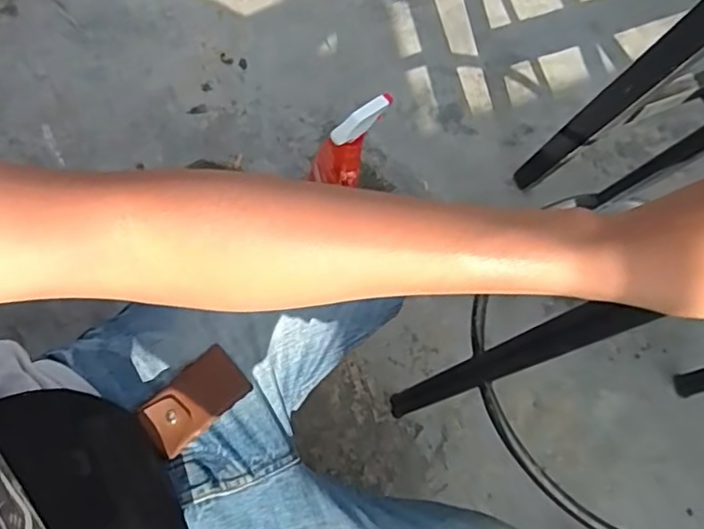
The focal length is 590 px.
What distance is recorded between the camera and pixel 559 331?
0.528 metres

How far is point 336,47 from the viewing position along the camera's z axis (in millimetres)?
1089

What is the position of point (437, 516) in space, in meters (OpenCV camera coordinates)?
(0.080, 0.245, 0.601)

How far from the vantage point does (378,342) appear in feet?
2.996

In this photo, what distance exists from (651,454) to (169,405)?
731mm

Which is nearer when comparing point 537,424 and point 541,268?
point 541,268

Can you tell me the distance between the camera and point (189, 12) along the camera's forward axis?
1.079 metres

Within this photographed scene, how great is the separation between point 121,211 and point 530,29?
1.097 metres

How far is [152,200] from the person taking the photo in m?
0.281

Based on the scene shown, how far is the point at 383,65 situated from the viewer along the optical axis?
1.051 m

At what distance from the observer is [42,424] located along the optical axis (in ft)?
1.445

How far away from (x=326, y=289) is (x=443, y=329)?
2.135 ft

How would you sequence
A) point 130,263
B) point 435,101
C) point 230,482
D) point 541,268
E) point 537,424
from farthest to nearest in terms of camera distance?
point 435,101, point 537,424, point 230,482, point 541,268, point 130,263

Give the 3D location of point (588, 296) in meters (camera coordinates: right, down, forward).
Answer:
(0.120, 0.016, 0.327)

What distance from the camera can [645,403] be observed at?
950 millimetres

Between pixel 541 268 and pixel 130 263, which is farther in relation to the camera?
pixel 541 268

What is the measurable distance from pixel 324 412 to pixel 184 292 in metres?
0.593

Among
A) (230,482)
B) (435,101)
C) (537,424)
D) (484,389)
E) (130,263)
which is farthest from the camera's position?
(435,101)

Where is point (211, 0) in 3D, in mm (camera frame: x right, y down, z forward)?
(-270, -502, 1096)

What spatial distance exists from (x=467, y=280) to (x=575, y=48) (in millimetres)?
1013

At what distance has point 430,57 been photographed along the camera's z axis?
112.3cm

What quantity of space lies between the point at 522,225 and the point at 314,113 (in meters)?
0.763

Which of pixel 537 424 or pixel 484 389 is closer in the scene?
pixel 484 389
